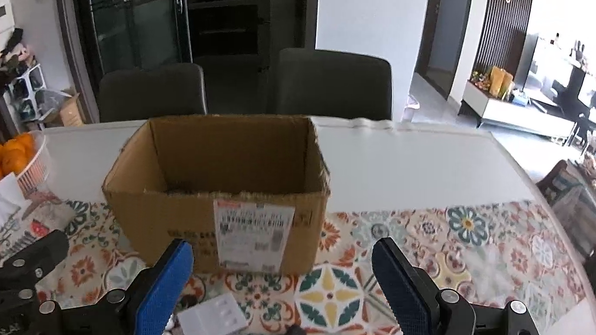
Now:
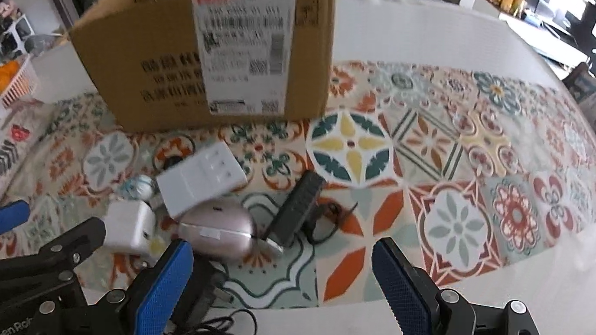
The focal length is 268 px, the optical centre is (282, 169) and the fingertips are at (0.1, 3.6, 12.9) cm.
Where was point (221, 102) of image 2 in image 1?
[230, 262]
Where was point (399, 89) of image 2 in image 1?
[376, 240]
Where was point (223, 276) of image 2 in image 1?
out of view
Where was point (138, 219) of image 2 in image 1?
out of view
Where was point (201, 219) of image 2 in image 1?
out of view
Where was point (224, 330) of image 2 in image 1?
out of view
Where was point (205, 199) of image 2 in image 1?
out of view
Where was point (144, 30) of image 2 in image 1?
[171, 212]
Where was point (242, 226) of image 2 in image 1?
out of view
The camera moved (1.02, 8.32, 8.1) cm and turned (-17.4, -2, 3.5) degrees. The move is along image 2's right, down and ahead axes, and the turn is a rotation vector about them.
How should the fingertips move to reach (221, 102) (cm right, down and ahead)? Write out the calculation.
Match in image 1: (230, 262)
Lens distortion: too large to triangulate
Depth by eye ≈ 24.7 cm
Right of the camera ≈ -5.8 cm
Down from the camera ≈ -6.5 cm
Offset = (right, down, depth) - fingertips = (-5.8, -6.5, 24.7) - (0.1, 3.6, 12.9) = (-5.9, -10.1, 11.8) cm
If I closed now, would that point be between the fingertips? no
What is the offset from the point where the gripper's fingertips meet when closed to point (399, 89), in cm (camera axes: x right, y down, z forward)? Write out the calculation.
Match in image 1: (376, 240)
Lens distortion: too large to triangulate
Depth by eye ≈ 30.5 cm
Right of the camera ≈ 14.9 cm
Down from the camera ≈ -10.2 cm
Offset = (right, down, depth) - fingertips = (14.9, -10.2, 30.5) - (0.1, 3.6, 12.9) = (14.8, -13.8, 17.6) cm
If I closed now, would that point be between the fingertips? no
